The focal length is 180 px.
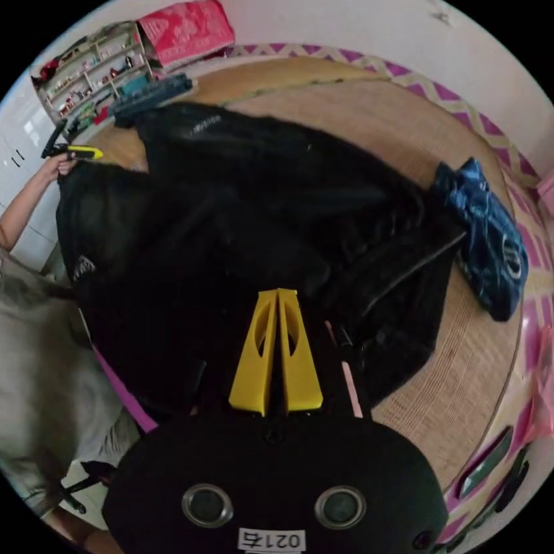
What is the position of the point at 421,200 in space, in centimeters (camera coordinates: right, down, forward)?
(28.8, -16.1, 29.0)

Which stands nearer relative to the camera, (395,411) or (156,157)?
(395,411)

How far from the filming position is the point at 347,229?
0.280 m

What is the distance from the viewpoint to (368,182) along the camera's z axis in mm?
321

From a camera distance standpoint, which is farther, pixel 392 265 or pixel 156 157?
pixel 156 157

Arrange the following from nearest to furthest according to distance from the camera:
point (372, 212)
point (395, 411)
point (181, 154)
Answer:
point (395, 411), point (372, 212), point (181, 154)

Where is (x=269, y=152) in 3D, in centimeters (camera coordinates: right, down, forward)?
(-1.8, -29.5, 38.8)

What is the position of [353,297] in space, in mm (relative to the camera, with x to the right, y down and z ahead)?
(103, 26, 237)

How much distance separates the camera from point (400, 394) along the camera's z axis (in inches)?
8.56

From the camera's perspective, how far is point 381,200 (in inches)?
11.84

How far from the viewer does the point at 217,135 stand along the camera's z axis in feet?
1.407

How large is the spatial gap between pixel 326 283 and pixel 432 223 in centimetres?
24.8

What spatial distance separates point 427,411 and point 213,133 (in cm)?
81.8

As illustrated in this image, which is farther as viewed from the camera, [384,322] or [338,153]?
[338,153]

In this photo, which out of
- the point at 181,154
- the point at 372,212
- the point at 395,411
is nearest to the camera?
the point at 395,411

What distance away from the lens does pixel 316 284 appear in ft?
0.827

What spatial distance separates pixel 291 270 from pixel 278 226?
0.278 feet

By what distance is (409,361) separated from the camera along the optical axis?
0.693 ft

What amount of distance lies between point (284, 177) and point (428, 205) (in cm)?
29.4

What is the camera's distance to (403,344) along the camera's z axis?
225 millimetres

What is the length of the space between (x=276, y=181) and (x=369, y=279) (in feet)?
0.830

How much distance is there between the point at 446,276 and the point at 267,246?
1.073 feet

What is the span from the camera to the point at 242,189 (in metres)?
0.341
